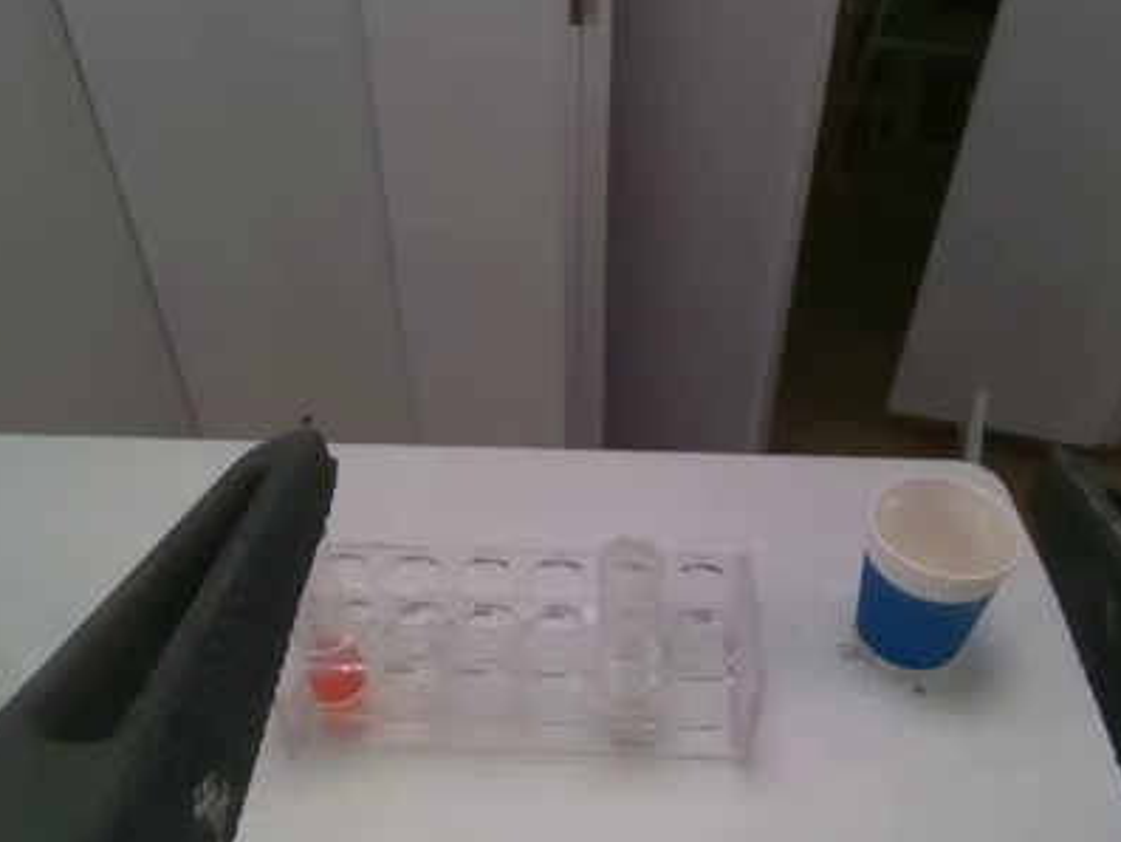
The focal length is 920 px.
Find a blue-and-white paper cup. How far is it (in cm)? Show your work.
Pixel: (944, 541)
Opposite edges: (926, 668), (953, 478)
Apparent size = sqrt((953 - 926)^2 + (668 - 478)^2) = 192 px
Real size: about 10.3 cm
Depth = focal length * real size / apparent size = 920 * 10.3 / 192 = 49.4 cm
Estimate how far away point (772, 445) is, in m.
1.836
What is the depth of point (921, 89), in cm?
256.5
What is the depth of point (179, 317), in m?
1.495
